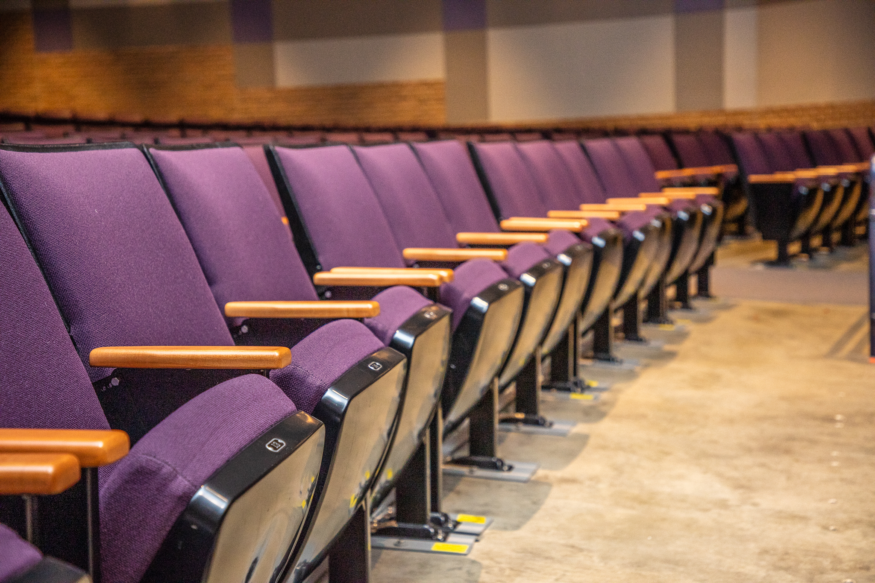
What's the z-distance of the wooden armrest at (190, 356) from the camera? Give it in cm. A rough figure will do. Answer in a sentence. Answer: In this image, the depth of the wooden armrest at (190, 356) is roughly 227 centimetres.
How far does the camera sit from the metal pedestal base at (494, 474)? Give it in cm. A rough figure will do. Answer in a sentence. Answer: From the lens, the metal pedestal base at (494, 474) is about 361 centimetres away.
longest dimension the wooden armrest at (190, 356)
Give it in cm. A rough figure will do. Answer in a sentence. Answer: Based on the photo, the length of the wooden armrest at (190, 356) is estimated at 33 centimetres.
